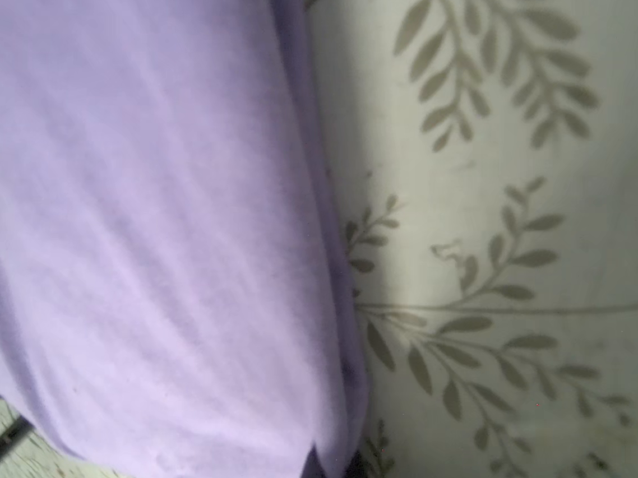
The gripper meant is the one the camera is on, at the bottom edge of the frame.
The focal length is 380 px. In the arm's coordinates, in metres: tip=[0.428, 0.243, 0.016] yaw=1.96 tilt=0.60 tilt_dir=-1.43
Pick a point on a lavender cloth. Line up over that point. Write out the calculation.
Lavender cloth: pixel (65, 92)
Where the gripper would land: (343, 456)
Error right in the image ~ -0.050 m
Error up in the image ~ 0.082 m
Image right, in the arm's axes = (cos(yaw), sin(yaw)) = (cos(1.96), sin(1.96)) = (-0.379, 0.925)
Image up, in the arm's axes = (-sin(yaw), cos(yaw)) = (-0.925, -0.379)
Move = error right * image right + error up * image up = -0.050 * (-0.379, 0.925) + 0.082 * (-0.925, -0.379) = (-0.057, -0.077) m
Target = tip + move = (0.428, 0.243) + (-0.057, -0.077) = (0.371, 0.166) m
Distance to move = sqrt((-0.057)**2 + (-0.077)**2) = 0.096 m
Lined up to begin with (within 0.02 m)? 0.096 >= 0.02, so no
